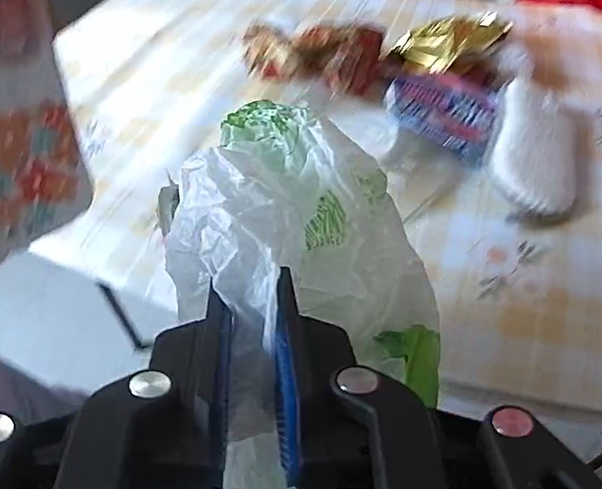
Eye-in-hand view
Distance of the point at column 6, row 46 from the lens? In metres, please. Number only. 0.208
What's the camera depth reading for the point at column 139, row 29? In metres, please. Number only. 0.703
Give the range difference of the point at column 506, row 149 relative to the point at column 10, row 138. In metres, please. Number only. 0.173
Estimate the distance that separates the point at column 506, row 149 and the point at column 10, row 138. In metres, please. Number only. 0.370
Estimate how far from the lens the point at column 28, row 17 is. In metres, please. Number only. 0.215
How far does the camera sit from the point at column 397, row 112? In metres, please. Number only. 0.440
does the point at column 15, row 69 exceed 0.1 m in distance from the camera
(yes/no) yes
